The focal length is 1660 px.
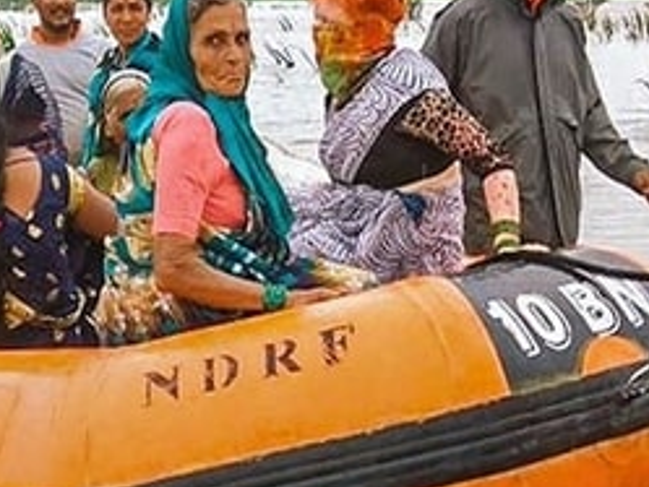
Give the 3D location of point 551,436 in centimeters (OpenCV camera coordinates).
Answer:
(46, 39, 335)

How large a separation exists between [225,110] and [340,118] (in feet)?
1.12

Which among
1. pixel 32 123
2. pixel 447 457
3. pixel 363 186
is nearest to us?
pixel 447 457

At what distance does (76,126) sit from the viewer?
6102 mm

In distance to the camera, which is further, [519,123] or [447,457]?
[519,123]

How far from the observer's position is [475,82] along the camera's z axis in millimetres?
4456

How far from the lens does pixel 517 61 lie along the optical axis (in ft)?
14.5

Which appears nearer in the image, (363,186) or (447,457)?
(447,457)

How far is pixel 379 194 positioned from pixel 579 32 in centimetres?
98

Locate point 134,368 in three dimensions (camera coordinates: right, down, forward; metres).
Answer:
(-0.40, 0.26, 3.49)

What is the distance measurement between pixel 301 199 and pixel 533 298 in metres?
0.90

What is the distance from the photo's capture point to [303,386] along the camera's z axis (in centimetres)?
334

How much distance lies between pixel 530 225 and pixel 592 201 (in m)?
5.36

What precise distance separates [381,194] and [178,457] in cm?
92

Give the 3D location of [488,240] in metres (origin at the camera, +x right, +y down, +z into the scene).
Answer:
(0.42, -0.01, 4.21)

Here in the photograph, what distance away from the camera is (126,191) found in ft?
12.3

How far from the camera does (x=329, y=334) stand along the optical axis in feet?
11.2

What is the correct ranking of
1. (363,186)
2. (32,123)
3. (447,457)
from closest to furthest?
(447,457), (363,186), (32,123)

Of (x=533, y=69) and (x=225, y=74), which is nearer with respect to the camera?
(x=225, y=74)

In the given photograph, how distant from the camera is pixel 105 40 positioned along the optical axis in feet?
22.0

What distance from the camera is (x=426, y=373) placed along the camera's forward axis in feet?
10.9

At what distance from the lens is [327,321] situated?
346 cm

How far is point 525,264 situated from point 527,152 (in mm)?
815
